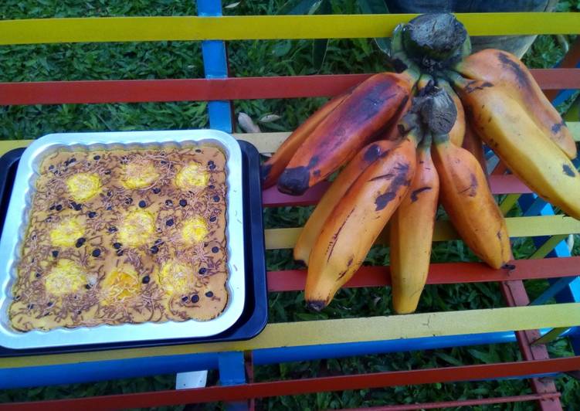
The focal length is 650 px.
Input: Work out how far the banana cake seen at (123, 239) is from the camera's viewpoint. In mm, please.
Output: about 672 mm
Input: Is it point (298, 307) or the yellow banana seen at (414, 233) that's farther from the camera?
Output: point (298, 307)
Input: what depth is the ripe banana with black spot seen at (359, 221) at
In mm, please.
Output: about 591 mm
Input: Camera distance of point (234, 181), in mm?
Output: about 703 mm
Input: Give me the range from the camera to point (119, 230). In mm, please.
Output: about 677 mm
